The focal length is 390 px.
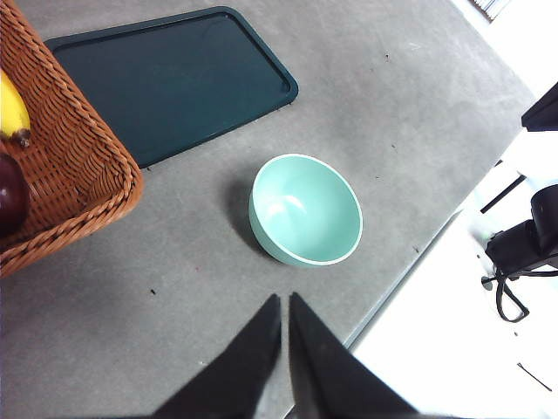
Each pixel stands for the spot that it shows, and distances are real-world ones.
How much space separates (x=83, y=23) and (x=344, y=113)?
0.338 m

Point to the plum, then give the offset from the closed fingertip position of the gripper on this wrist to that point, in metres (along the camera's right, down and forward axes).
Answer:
(12, 194), offset (-0.190, -0.041, 0.152)

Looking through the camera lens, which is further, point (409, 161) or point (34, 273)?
point (409, 161)

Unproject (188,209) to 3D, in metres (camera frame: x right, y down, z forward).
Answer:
(-0.095, 0.000, 0.389)

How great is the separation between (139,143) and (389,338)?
328 mm

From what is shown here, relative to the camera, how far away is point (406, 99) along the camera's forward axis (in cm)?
64.7

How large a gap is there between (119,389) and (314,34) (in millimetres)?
545

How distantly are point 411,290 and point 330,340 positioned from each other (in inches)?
15.95

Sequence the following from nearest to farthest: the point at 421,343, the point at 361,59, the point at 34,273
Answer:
the point at 34,273
the point at 421,343
the point at 361,59

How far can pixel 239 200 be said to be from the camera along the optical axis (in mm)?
421

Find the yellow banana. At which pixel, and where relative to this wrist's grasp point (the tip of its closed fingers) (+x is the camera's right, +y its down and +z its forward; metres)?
(10, 109), offset (-0.213, -0.107, 0.182)

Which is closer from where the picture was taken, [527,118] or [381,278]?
[527,118]

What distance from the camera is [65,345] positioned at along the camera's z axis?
296mm

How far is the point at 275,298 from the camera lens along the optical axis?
12.0cm

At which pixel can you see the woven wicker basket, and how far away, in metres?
(74, 175), 0.336 metres

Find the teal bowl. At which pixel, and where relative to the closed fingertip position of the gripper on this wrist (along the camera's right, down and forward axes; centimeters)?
[305, 209], offset (2.2, -3.0, 32.5)

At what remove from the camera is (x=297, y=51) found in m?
0.580

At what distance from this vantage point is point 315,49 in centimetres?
59.9

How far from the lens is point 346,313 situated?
41.4 cm

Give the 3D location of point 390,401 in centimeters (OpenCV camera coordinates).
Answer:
(1.8, 3.3, 6.9)

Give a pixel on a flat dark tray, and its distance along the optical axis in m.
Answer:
(174,74), 0.454 m

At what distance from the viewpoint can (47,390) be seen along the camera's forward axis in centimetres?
27.9
